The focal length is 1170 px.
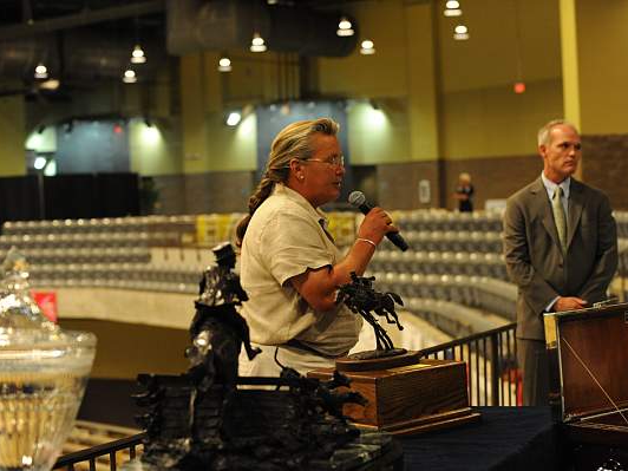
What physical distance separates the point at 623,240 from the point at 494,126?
38.1 ft

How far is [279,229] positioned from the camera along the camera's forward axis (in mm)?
2787

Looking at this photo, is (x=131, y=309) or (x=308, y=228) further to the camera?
(x=131, y=309)

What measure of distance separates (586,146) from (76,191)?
14825 millimetres

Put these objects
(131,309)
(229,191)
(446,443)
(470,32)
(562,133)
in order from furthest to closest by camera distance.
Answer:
1. (229,191)
2. (470,32)
3. (131,309)
4. (562,133)
5. (446,443)

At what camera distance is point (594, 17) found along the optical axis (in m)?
13.7

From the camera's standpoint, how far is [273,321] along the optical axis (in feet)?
9.22

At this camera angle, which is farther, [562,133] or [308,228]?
[562,133]

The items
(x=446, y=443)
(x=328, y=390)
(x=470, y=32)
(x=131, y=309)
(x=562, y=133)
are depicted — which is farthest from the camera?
(x=470, y=32)

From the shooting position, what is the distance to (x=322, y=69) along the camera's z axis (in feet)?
81.2

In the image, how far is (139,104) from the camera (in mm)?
27590

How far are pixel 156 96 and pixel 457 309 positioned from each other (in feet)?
59.9

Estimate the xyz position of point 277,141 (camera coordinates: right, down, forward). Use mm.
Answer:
(-90, -237, 2935)

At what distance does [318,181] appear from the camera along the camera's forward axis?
9.46ft

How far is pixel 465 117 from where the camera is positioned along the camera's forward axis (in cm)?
2233

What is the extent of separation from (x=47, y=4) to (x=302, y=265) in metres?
23.4

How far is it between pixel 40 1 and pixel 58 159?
4736 mm

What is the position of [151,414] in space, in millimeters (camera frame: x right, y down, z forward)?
(-266, 294, 1919)

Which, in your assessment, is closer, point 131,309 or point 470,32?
point 131,309

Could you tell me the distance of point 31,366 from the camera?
160 cm

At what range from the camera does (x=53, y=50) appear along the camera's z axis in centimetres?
2303

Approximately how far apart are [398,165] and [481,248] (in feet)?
36.7

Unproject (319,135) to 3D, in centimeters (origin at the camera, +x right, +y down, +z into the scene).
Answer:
(1, -24, 284)
